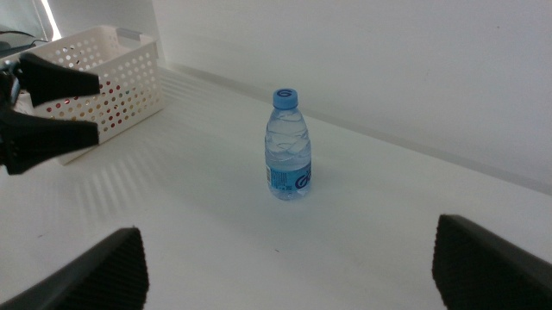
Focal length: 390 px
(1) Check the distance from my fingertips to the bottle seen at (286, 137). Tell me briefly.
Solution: Something like 0.406 m.
